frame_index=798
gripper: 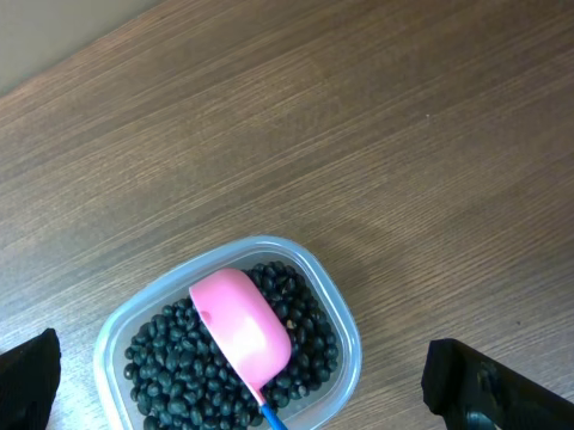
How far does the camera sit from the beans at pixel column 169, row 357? Roughly 243 mm from the viewpoint.
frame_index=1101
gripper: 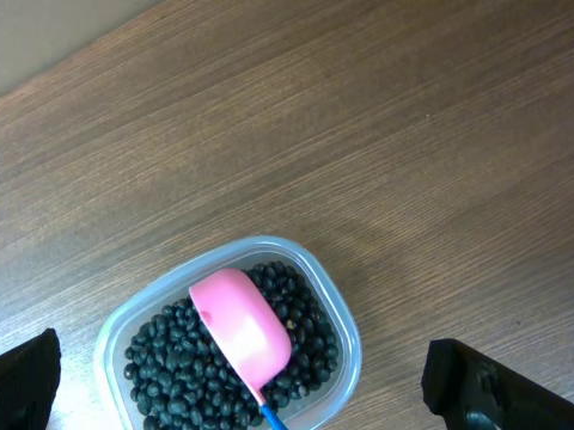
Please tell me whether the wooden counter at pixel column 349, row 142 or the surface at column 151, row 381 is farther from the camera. The wooden counter at pixel column 349, row 142 is the more distant one.
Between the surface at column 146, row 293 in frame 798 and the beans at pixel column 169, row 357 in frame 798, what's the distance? That's roughly 44 mm.
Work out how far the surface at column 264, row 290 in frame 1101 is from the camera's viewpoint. Looks like 261 mm.
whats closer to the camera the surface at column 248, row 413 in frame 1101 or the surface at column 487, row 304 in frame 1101 The surface at column 248, row 413 in frame 1101 sits closer.
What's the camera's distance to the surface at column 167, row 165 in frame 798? Close to 345 mm.
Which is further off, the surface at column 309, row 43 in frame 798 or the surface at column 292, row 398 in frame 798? The surface at column 309, row 43 in frame 798 sits farther back.
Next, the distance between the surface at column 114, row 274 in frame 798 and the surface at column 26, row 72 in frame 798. It's about 248 mm.
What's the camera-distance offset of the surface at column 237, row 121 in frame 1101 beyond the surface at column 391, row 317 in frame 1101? The gap is 54 mm.
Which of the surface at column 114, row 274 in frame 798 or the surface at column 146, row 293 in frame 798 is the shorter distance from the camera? Looks like the surface at column 146, row 293 in frame 798.
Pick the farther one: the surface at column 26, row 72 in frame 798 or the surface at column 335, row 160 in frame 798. The surface at column 26, row 72 in frame 798 is farther.
